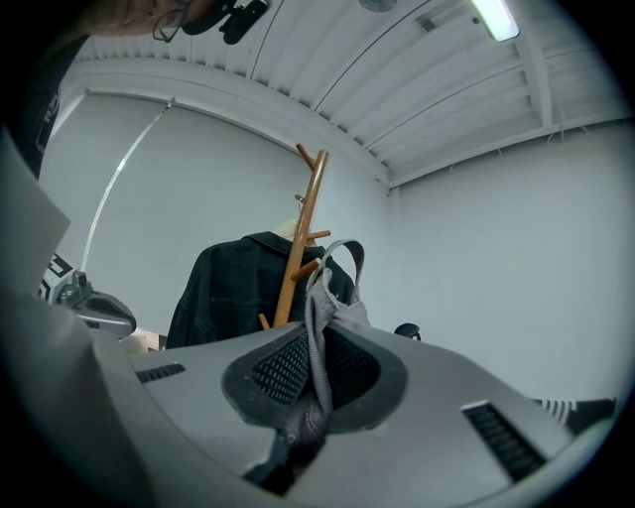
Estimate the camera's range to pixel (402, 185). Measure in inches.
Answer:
73.4 in
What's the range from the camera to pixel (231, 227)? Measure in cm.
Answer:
118.6 cm
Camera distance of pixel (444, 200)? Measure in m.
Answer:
1.334 m
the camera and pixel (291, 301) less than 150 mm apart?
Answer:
no
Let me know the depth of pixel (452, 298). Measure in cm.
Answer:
107.4 cm
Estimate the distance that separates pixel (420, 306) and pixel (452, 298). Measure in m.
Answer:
0.342 m
